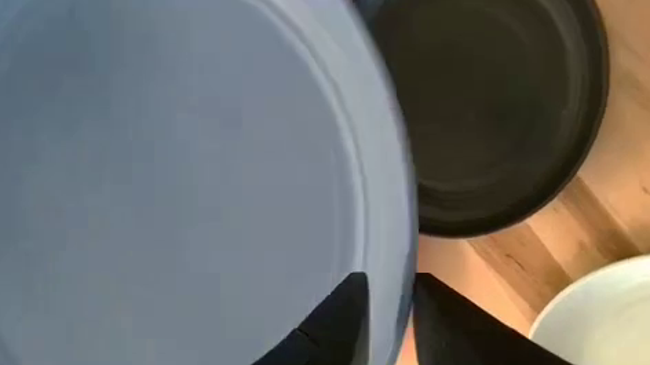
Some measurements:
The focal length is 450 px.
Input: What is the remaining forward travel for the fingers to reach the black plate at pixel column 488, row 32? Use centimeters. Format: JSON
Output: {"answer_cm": 21.5}
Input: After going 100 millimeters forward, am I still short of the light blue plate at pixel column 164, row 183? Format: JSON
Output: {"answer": false}
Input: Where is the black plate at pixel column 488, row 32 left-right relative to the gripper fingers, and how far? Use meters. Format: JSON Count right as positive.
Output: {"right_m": 0.075}
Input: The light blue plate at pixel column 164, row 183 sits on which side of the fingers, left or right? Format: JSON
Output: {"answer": "left"}
